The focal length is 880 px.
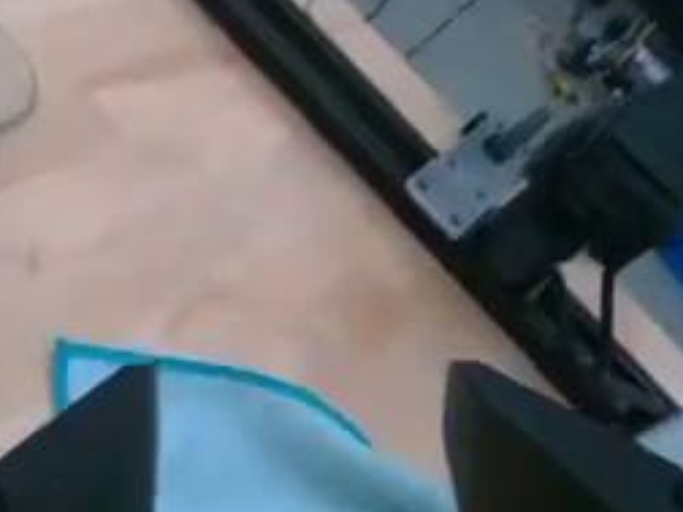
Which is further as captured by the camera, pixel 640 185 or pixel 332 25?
pixel 332 25

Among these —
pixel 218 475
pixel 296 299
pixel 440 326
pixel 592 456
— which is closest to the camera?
pixel 592 456

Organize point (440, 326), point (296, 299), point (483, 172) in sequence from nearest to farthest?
point (296, 299) < point (440, 326) < point (483, 172)

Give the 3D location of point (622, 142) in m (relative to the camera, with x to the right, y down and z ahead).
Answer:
(0.157, -0.065, 0.523)

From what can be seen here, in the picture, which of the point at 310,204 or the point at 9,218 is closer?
the point at 9,218

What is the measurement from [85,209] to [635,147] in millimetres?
311

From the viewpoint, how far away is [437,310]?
22.80 inches

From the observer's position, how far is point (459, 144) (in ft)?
2.26

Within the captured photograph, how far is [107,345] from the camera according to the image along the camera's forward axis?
40.0 cm

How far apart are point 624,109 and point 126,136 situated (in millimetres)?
286

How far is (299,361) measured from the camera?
47.2 cm

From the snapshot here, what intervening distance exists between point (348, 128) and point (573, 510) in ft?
1.80

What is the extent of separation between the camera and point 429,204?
0.61m

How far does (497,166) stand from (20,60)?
36.9 centimetres

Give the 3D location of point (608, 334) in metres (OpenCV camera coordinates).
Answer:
(0.182, 0.054, 0.636)

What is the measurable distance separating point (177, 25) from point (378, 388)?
0.923 ft

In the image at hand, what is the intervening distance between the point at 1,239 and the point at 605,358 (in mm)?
413

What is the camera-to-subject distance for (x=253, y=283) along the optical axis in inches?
19.10

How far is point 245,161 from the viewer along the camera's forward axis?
1.791ft

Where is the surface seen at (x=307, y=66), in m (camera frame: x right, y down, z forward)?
(-0.026, -0.137, 0.635)

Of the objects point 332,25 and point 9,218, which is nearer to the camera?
point 9,218

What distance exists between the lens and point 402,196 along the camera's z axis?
2.004ft

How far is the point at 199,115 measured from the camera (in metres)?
0.55
